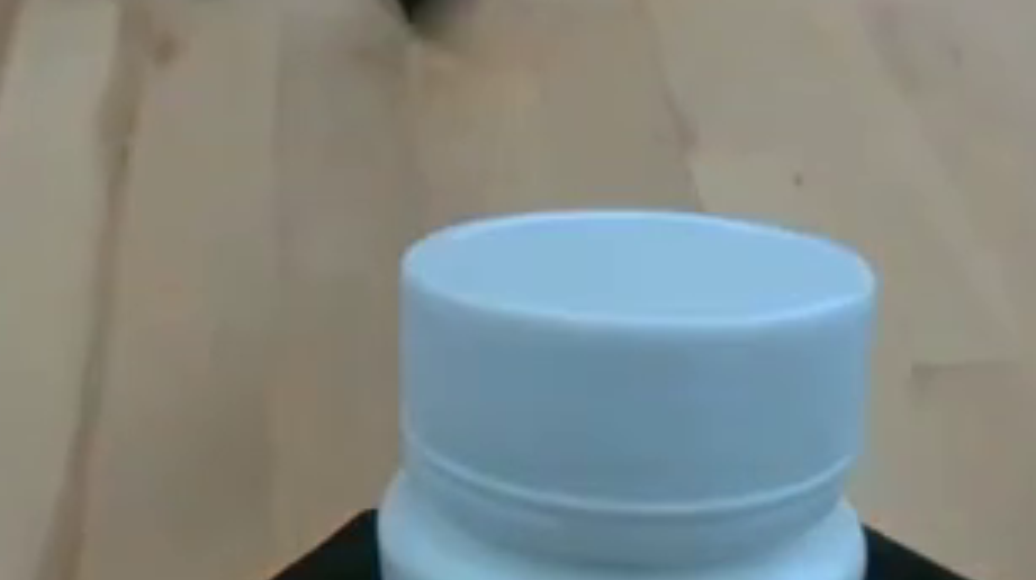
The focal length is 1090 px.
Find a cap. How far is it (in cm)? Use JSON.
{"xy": [632, 342], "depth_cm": 6.8}
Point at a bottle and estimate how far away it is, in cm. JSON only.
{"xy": [619, 517], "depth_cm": 7.2}
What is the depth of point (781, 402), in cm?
7.1
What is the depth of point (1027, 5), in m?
0.458
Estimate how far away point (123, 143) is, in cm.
35.5
